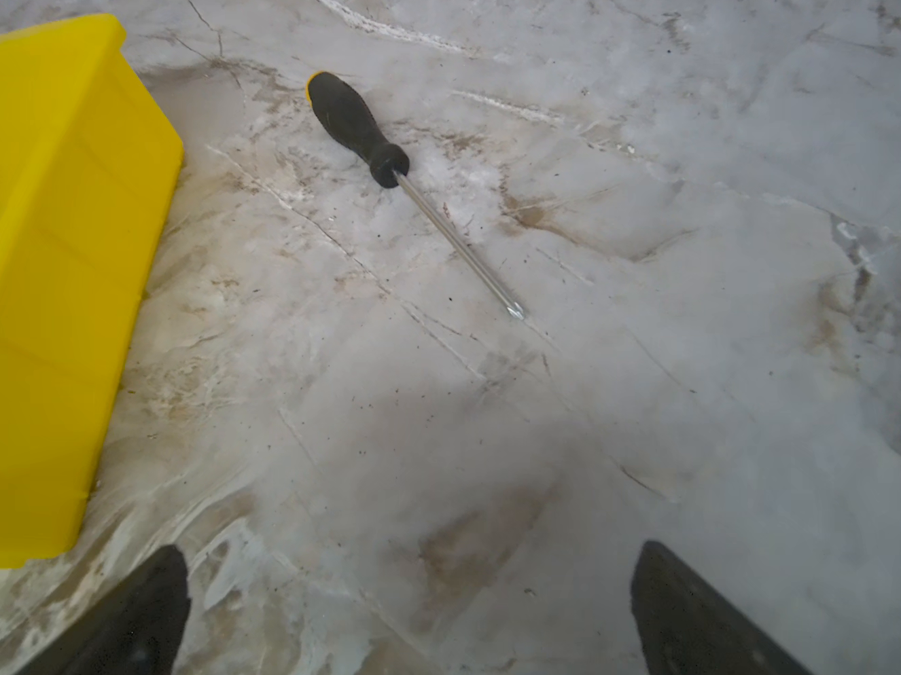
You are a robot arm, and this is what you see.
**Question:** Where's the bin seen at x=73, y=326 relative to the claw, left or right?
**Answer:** left

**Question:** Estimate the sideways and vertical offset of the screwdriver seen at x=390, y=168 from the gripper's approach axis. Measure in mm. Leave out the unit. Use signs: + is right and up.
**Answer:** (-8, 40)

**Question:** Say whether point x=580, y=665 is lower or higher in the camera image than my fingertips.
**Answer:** Lower.

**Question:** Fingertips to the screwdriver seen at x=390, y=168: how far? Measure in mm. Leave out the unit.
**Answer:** 184

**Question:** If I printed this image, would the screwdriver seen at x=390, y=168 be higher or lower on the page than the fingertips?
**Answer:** Higher.

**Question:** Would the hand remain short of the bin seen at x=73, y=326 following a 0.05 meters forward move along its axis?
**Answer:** Yes.

